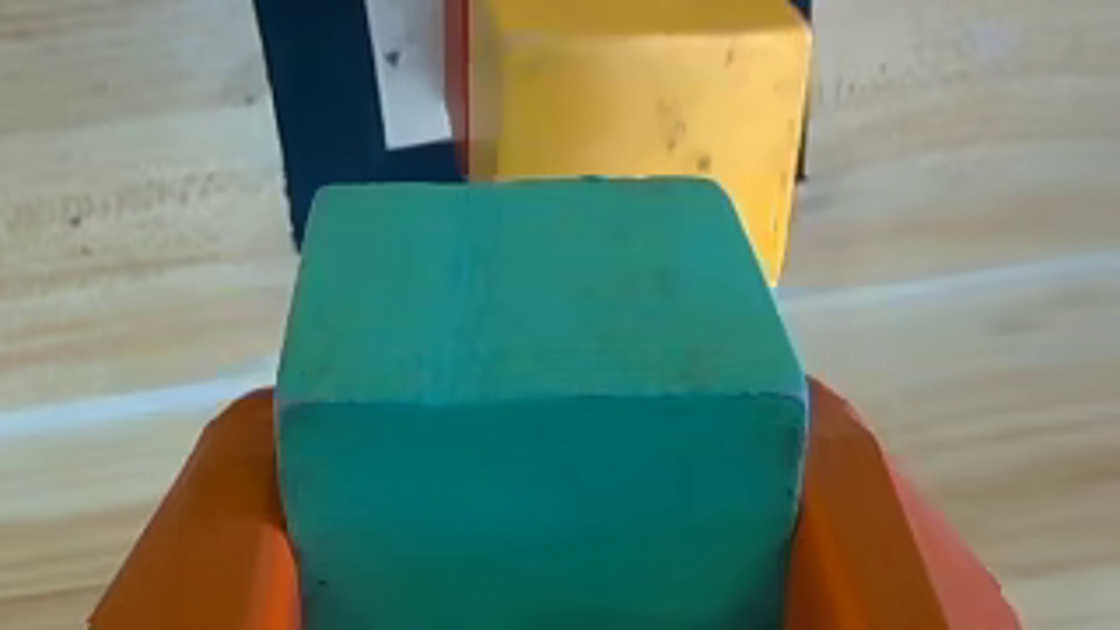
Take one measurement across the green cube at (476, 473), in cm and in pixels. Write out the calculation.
Real size ≈ 4.2 cm
Edge pixels: (280, 479), (801, 464)
Size in the image = √((801 − 280)² + (479 − 464)²) = 521 px
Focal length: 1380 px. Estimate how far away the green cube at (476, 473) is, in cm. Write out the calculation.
Distance from the camera = focal length × real size ÷ size in the image = 1380 × 4.2 ÷ 521 = 11.1 cm
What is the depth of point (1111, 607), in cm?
35.1
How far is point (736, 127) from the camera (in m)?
0.181
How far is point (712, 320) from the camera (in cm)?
11.5
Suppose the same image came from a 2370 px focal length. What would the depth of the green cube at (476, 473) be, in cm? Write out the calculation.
Distance from the camera = focal length × real size ÷ size in the image = 2370 × 4.2 ÷ 521 = 19.1 cm
